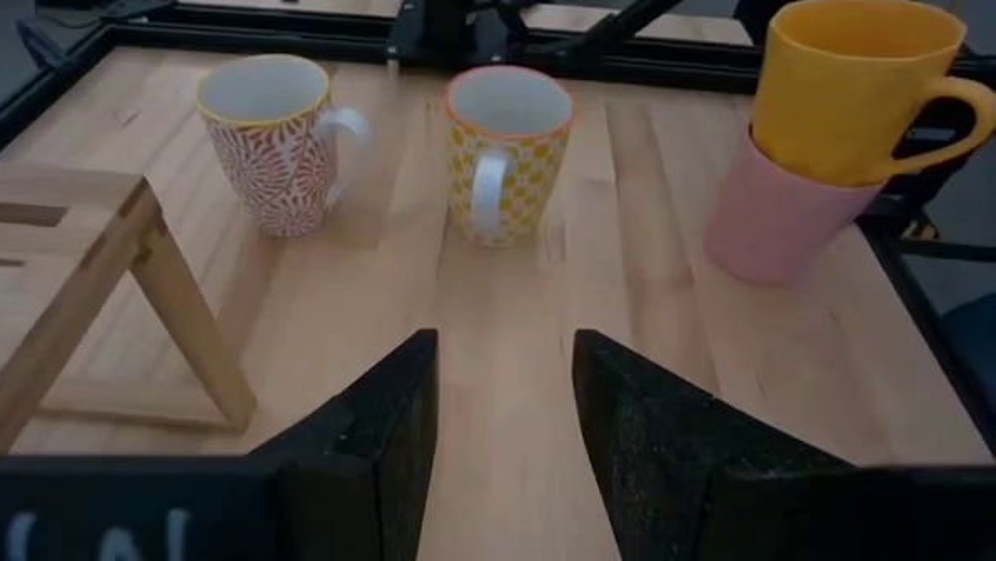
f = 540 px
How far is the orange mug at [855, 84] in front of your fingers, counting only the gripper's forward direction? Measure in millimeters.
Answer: 196
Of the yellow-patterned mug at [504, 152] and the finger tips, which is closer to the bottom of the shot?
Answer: The finger tips.
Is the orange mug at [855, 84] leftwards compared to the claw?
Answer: No.
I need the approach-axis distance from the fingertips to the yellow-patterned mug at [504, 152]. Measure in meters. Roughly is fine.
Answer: 0.24
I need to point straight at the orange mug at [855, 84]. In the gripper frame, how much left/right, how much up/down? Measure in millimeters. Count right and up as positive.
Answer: [190, 49]
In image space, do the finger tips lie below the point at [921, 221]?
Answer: Yes.
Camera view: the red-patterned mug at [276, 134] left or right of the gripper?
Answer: left
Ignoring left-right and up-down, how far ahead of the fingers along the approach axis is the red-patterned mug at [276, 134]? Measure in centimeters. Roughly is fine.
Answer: 24
